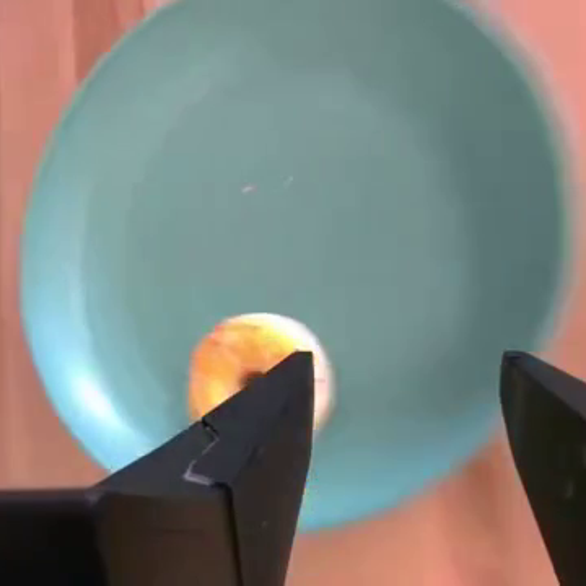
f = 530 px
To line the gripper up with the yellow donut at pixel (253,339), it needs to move 4.9 centimetres left.
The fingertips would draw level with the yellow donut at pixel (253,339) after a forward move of 6.2 centimetres.
